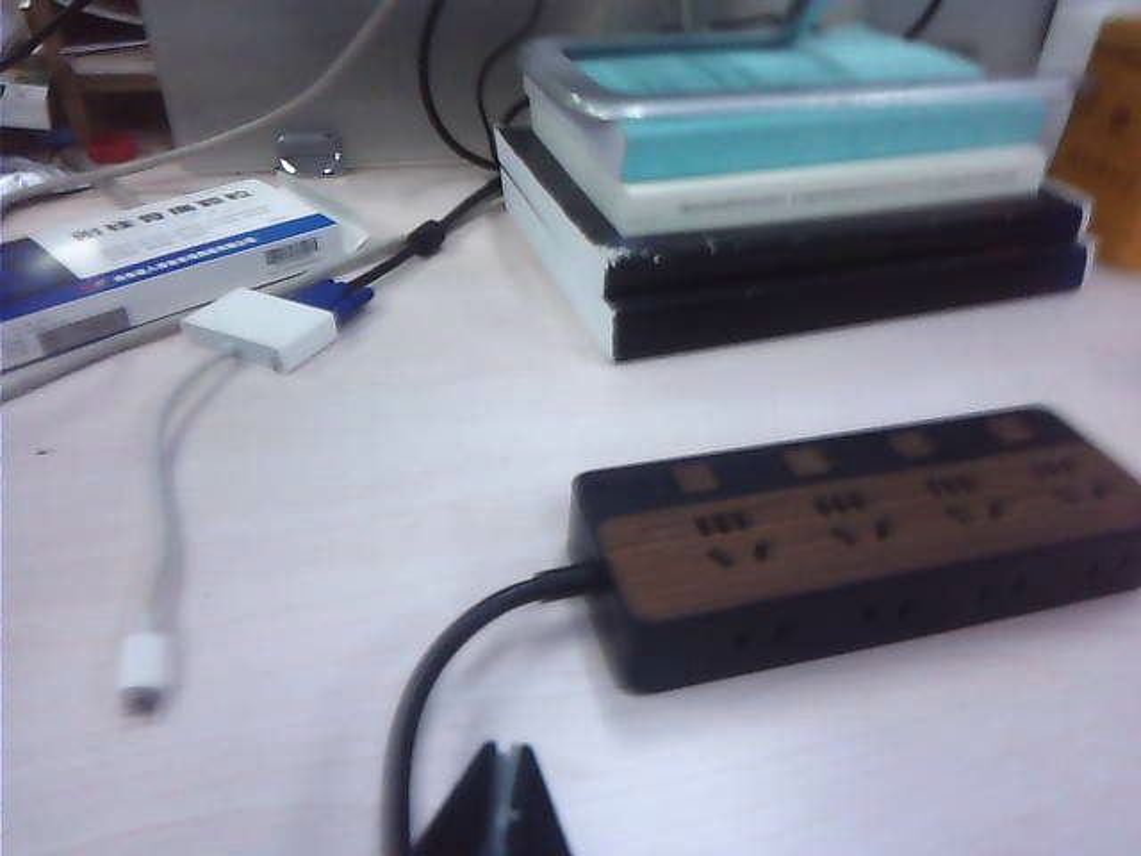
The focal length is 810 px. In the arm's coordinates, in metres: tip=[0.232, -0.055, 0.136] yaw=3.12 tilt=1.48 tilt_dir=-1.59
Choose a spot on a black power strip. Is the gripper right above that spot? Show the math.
Black power strip: pixel (856, 537)
Spot straight below the gripper: below the picture
Offset right in the picture: about 0.090 m
Offset up in the picture: about 0.133 m
Picture right, in the arm's axes = (cos(yaw), sin(yaw)) = (cos(3.12), sin(3.12)) = (-1.000, 0.022)
Picture up, in the arm's axes = (-sin(yaw), cos(yaw)) = (-0.022, -1.000)
Move = offset right * picture right + offset up * picture up = 0.090 * (-1.000, 0.022) + 0.133 * (-0.022, -1.000) = (-0.093, -0.131) m
New position = tip + move = (0.232, -0.055) + (-0.093, -0.131) = (0.139, -0.186) m
Length of the move = sqrt((-0.093)^2 + (-0.131)^2) = 0.161 m
Lined up (within 0.02 m)? 0.161 >= 0.02, so no
